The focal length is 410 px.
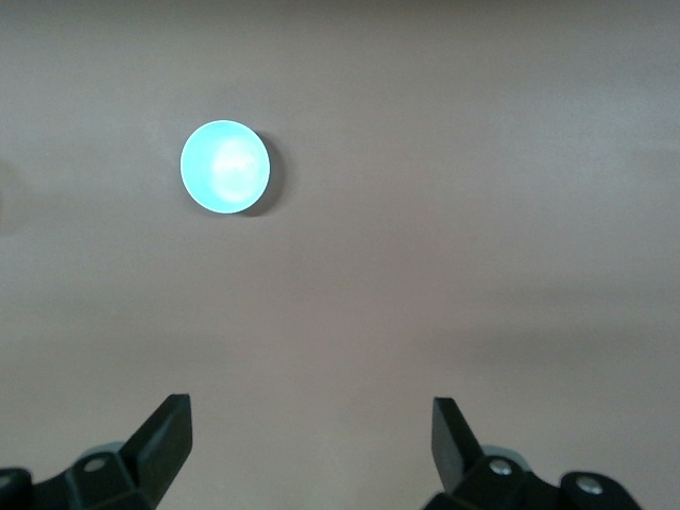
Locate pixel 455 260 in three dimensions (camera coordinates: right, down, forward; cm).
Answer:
(15.9, 0.6, 58.1)

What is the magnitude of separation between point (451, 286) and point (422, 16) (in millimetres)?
367

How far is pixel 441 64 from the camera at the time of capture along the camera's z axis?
547 mm

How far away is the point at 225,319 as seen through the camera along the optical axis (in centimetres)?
61.4

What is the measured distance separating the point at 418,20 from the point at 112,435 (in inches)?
30.30

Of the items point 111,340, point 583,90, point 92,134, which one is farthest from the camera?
point 111,340

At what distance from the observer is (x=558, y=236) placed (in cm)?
56.8

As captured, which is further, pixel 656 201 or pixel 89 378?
pixel 89 378

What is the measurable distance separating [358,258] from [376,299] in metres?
0.064

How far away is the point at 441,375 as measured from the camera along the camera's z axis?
0.605 metres

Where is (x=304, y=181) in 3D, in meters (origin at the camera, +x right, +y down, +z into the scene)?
(-0.054, -0.106, 0.580)

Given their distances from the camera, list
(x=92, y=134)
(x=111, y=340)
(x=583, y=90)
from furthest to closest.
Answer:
(x=111, y=340) > (x=92, y=134) > (x=583, y=90)

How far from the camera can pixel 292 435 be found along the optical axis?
2.076 feet

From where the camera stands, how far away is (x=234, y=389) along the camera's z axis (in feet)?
2.062

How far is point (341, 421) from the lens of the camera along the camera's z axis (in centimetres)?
62.4

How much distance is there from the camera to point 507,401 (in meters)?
0.604

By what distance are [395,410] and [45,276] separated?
0.571m

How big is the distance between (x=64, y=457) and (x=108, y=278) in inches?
12.33

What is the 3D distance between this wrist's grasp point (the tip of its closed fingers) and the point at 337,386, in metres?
0.473

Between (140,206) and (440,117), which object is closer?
(440,117)

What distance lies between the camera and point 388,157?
56.8cm

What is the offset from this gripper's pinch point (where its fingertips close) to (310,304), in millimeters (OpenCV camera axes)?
(-36, 10, 439)

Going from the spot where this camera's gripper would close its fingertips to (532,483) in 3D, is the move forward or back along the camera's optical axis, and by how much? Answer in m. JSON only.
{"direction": "back", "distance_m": 0.062}

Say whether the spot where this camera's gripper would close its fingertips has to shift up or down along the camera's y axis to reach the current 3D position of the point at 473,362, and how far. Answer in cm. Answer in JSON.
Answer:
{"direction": "down", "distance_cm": 9.6}

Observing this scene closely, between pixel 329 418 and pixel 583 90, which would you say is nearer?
pixel 583 90

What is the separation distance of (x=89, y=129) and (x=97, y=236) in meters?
0.155

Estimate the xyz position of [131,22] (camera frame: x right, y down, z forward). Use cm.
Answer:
(-29.3, -32.5, 56.5)
